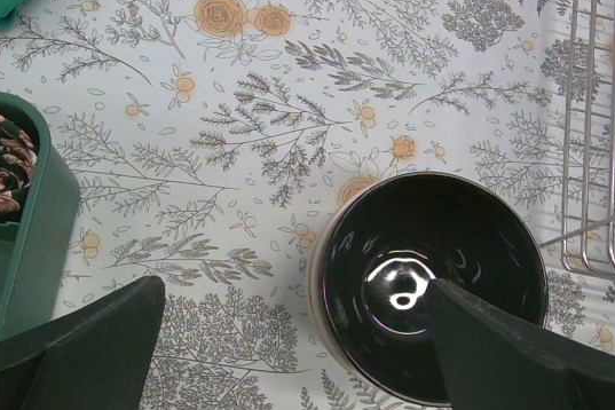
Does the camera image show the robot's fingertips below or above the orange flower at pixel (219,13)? Below.
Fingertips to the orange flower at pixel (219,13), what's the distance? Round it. Approximately 0.28 m.
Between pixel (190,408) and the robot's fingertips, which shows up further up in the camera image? The robot's fingertips.
